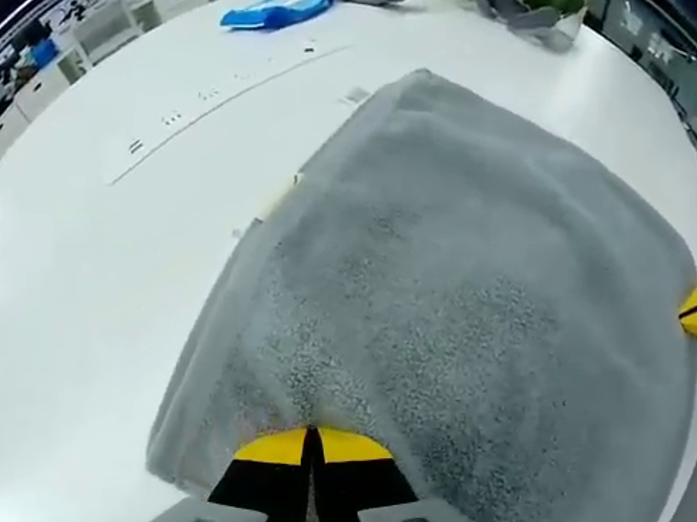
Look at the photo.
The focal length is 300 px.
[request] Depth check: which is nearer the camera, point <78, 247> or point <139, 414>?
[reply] point <139, 414>
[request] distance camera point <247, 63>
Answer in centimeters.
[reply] 26.2 centimetres
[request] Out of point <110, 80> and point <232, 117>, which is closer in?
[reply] point <232, 117>
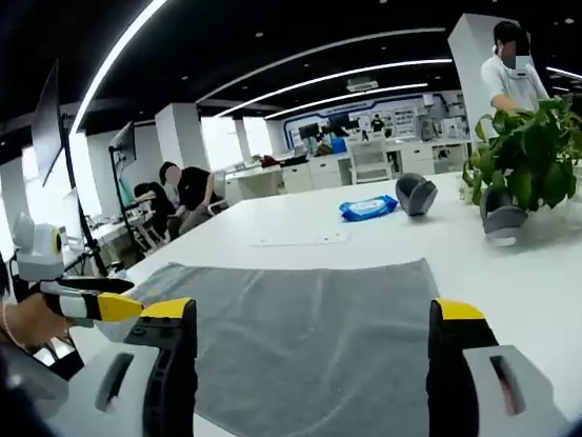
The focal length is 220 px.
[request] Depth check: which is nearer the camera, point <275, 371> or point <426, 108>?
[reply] point <275, 371>
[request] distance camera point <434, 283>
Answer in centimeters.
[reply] 29.7 centimetres
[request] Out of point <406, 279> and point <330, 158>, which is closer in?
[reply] point <406, 279>
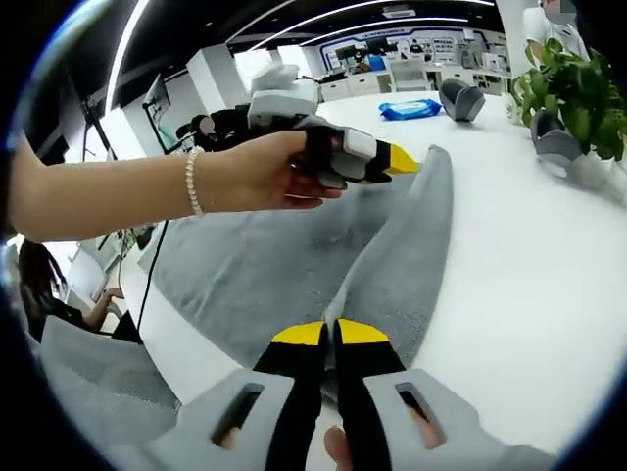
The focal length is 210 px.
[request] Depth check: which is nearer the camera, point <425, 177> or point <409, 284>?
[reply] point <409, 284>
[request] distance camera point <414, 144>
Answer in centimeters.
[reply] 35.4 centimetres
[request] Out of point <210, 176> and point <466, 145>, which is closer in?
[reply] point <210, 176>
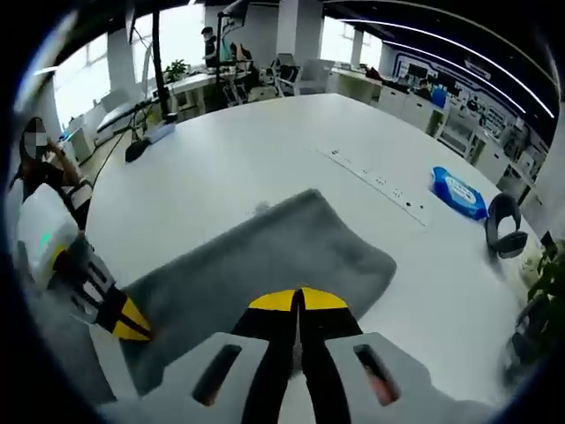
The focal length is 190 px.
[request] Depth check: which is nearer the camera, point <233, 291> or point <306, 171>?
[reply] point <233, 291>
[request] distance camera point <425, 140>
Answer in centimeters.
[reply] 58.2 centimetres
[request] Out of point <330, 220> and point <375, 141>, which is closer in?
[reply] point <330, 220>
